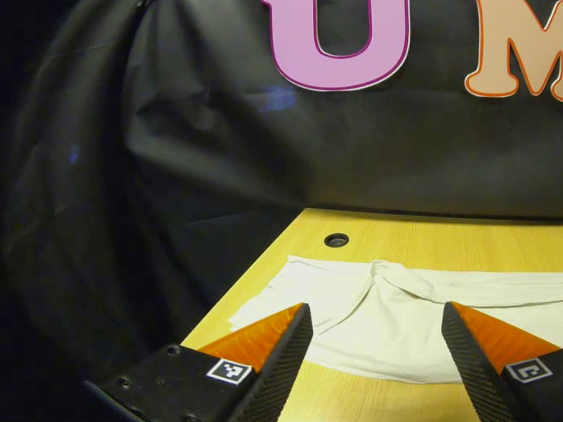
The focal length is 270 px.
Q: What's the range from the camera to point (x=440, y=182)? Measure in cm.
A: Roughly 44.5 centimeters.
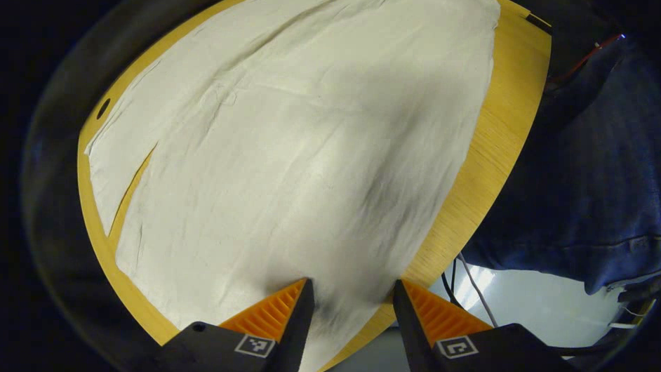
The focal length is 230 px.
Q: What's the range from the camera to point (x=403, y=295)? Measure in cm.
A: Roughly 12.6 centimeters.
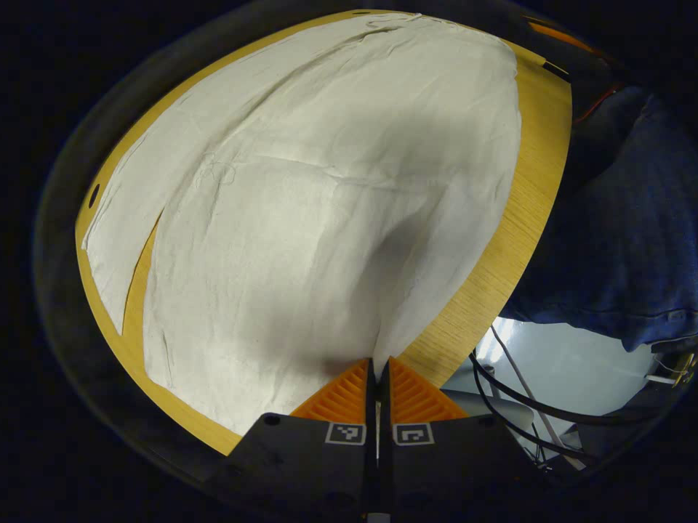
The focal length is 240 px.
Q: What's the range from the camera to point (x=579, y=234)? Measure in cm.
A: Roughly 14.8 centimeters.
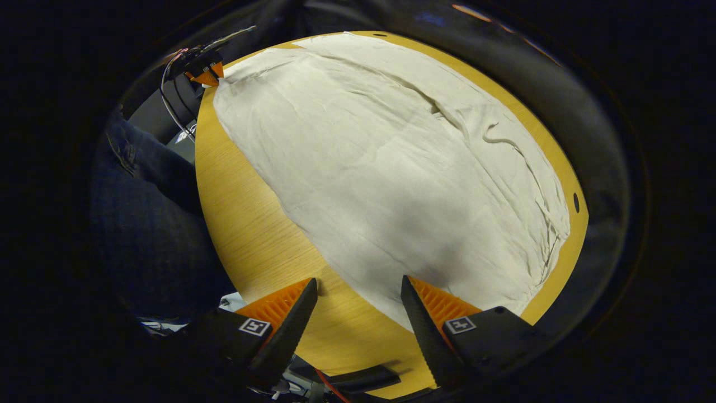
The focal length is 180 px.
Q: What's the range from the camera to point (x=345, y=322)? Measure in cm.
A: Roughly 13.5 centimeters.
